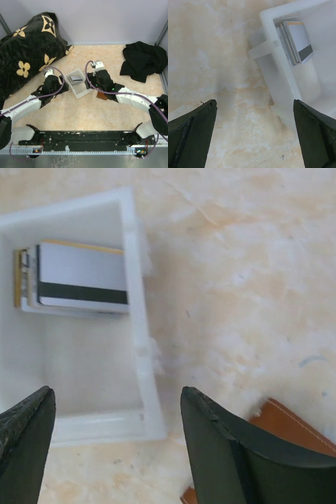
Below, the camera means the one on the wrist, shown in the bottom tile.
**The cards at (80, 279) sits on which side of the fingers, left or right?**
left

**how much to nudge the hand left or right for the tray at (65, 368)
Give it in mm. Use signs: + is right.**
-53

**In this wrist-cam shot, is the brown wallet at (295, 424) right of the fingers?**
Yes.

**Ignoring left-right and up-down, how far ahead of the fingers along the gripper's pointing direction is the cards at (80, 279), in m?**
0.13

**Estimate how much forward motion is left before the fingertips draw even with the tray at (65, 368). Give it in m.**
0.10

